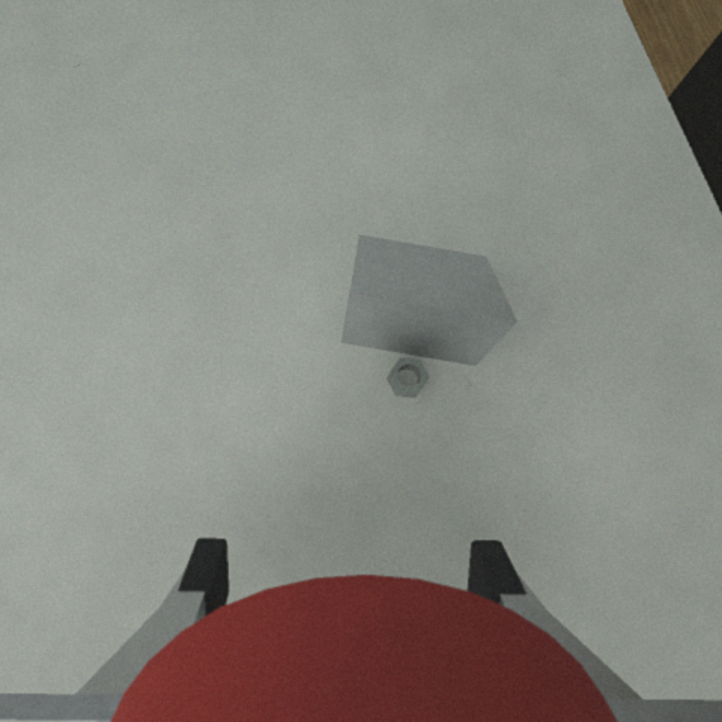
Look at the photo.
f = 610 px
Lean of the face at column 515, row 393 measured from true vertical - 90°
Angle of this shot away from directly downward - 19°
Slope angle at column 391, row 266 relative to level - 44°
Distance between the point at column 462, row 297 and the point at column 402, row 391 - 51 mm
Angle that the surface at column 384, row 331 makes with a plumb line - 0°
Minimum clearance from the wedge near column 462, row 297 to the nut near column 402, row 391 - 4 mm
